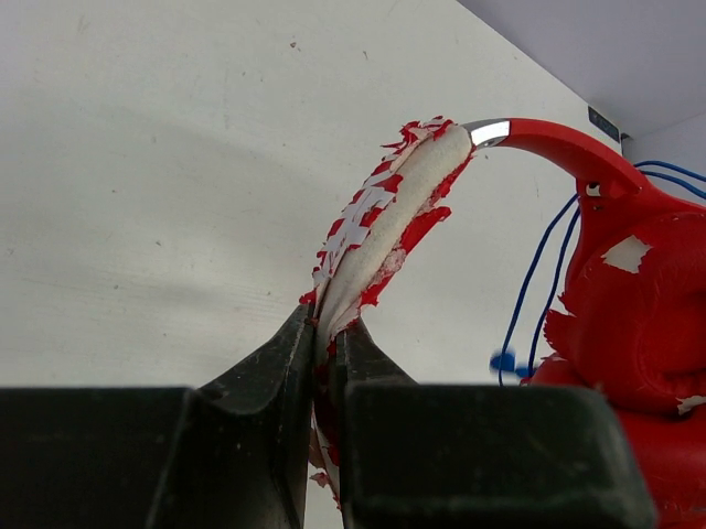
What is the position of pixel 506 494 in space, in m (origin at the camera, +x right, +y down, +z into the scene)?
(0.011, 0.015, 0.029)

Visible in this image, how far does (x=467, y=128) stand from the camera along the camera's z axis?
13.0cm

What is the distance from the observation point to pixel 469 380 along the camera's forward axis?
1.550ft

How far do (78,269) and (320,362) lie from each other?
242 millimetres

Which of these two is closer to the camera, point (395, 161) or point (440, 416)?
point (440, 416)

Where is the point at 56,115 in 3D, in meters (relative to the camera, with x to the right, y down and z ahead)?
(-0.200, -0.107, 0.297)

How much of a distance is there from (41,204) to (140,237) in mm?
63

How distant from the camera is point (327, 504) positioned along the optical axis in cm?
35.6

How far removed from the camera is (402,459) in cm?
3.1

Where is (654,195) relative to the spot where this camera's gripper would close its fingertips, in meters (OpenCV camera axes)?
(0.114, -0.042, 0.001)

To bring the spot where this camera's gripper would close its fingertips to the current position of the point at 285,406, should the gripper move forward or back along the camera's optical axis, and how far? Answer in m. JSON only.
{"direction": "back", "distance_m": 0.078}

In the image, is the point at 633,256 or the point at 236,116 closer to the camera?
the point at 633,256

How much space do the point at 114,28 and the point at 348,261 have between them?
328 millimetres

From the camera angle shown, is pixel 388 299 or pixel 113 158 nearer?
pixel 113 158

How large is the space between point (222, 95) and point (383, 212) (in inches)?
11.93

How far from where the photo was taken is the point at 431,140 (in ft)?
0.417

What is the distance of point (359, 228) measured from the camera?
0.410 ft

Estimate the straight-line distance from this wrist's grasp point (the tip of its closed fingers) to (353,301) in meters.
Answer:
0.032

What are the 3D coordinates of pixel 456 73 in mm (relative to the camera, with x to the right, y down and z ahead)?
(144, -253, 557)

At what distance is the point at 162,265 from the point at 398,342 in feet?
0.755

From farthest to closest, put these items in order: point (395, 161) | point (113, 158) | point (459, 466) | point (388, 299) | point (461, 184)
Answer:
point (461, 184) → point (388, 299) → point (113, 158) → point (395, 161) → point (459, 466)

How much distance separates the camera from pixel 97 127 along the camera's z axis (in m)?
0.310

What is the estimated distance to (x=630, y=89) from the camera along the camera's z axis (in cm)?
73.4

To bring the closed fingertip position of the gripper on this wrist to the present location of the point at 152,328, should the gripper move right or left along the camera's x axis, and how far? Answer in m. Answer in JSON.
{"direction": "left", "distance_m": 0.131}

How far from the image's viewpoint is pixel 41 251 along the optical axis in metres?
0.278

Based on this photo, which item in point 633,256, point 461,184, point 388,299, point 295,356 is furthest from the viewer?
point 461,184

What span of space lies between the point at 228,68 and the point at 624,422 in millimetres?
379
